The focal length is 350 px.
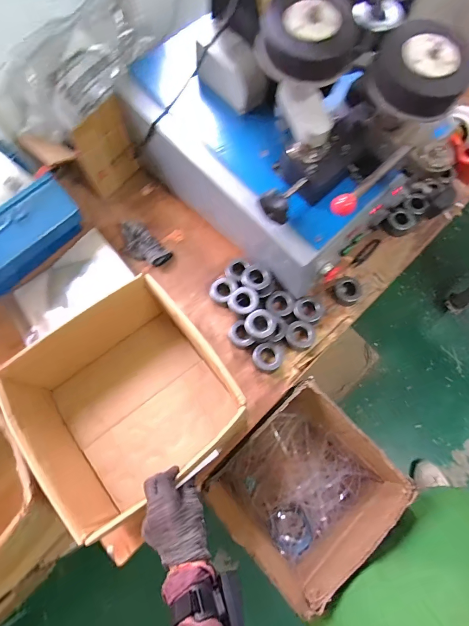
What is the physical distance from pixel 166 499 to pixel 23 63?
0.822m

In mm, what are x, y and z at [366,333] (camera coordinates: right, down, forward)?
(524, 82, 1379)

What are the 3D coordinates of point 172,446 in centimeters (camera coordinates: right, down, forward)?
(-12.3, 26.5, 68.9)

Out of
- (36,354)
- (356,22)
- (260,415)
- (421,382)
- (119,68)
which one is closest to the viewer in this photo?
(356,22)

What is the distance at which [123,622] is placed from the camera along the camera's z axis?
122.4cm

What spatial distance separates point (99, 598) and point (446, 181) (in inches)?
67.35

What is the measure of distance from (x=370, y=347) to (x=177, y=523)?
110.3 centimetres

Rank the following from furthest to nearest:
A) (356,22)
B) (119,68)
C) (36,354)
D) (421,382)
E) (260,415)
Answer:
(421,382)
(119,68)
(260,415)
(36,354)
(356,22)

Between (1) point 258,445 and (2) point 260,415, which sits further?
(1) point 258,445

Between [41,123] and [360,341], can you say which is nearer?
[41,123]

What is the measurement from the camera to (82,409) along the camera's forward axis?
29.01 inches

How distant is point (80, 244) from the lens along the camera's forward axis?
834 mm

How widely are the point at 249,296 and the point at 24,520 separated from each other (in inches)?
23.37

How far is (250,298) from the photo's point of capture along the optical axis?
0.739 meters

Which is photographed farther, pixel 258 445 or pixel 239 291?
pixel 258 445

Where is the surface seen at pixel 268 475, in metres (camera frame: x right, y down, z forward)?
(0.087, 0.415, 0.889)

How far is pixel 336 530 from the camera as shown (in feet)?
2.629

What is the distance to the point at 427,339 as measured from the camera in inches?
54.56

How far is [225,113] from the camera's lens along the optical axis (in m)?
0.744

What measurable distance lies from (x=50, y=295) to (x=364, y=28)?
2.564 ft

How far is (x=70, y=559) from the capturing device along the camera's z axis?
1.212 meters

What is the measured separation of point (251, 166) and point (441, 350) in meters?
1.091

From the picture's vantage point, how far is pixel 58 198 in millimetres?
718
